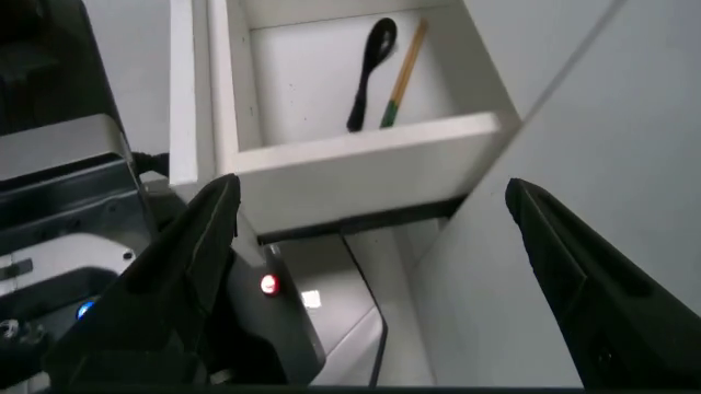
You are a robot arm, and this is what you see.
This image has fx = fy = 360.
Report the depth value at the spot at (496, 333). About 12.8 inches
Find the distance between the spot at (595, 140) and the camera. About 7.1 inches
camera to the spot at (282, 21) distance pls About 18.8 inches
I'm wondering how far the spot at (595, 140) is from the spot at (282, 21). About 16.6 inches
